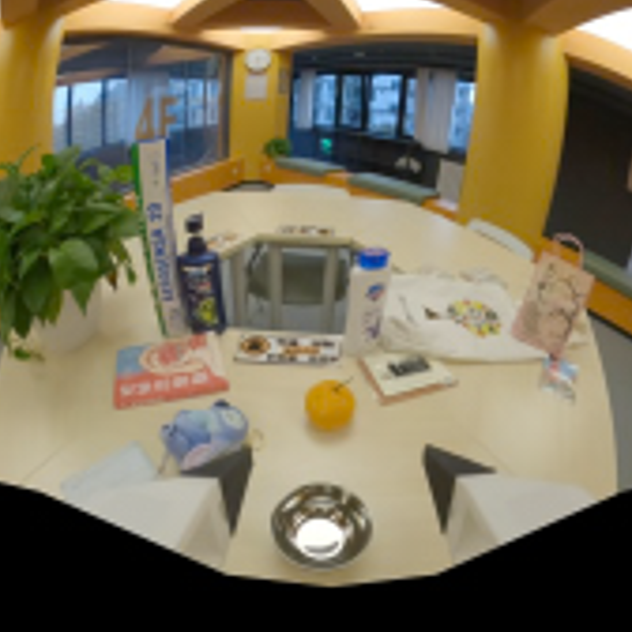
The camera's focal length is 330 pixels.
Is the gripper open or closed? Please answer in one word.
Open
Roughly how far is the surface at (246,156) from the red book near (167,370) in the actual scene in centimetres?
Approximately 473 cm
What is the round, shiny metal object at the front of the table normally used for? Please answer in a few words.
Holding food or small items
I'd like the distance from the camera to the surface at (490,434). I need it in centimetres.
Approximately 46 cm
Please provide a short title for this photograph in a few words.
Assorted Items on a Table
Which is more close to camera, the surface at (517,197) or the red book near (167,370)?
The red book near (167,370)
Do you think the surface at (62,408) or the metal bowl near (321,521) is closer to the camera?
The metal bowl near (321,521)
